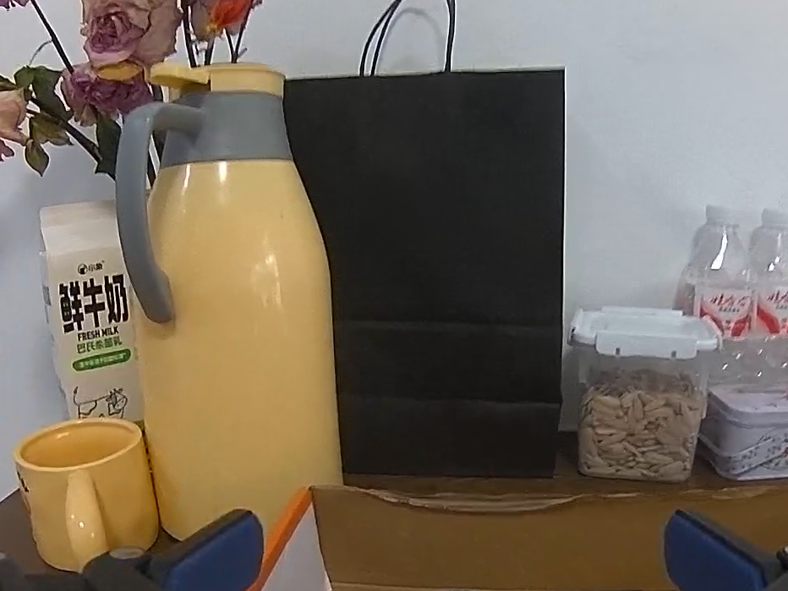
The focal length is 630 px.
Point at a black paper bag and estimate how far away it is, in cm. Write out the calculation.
Location: (434, 181)
Endpoints: (424, 74), (424, 473)
Span in the image = 473 - 74 = 399 px
Real span ≈ 32.7 cm
Distance = focal length · real span / span in the image = 630 · 32.7 / 399 = 51.6 cm
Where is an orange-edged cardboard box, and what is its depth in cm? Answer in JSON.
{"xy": [579, 570], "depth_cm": 34.3}
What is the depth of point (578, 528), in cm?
33.6
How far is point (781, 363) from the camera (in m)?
0.558
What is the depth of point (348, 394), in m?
0.520
